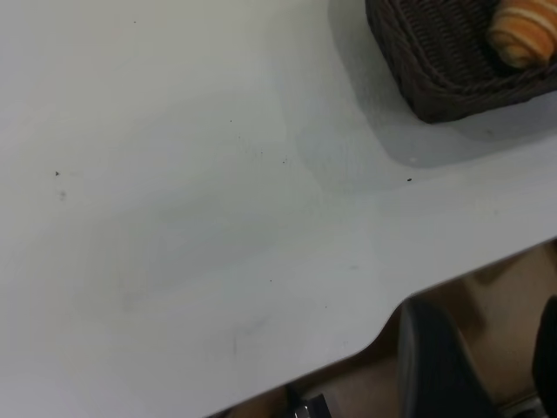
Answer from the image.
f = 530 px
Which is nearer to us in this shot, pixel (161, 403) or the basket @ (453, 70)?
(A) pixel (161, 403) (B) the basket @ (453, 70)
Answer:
A
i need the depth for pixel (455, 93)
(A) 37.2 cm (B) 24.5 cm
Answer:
A
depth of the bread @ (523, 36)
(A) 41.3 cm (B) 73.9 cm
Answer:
A
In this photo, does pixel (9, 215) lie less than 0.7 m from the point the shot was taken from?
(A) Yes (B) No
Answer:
A
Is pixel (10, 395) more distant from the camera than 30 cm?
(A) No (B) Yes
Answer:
B
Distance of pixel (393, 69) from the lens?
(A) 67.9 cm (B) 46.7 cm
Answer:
B
